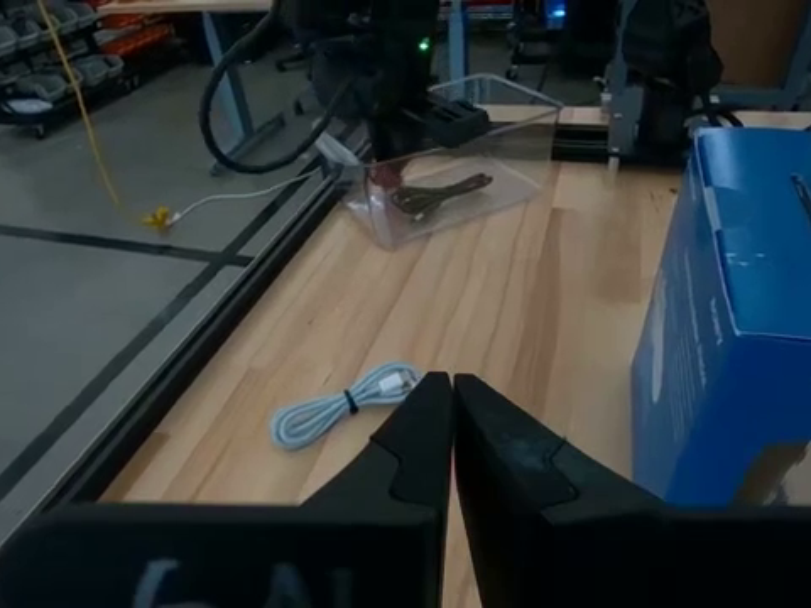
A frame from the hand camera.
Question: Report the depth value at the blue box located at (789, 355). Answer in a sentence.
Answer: The blue box located at (789, 355) is at a depth of 17.7 cm.

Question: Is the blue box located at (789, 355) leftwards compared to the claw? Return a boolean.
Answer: False

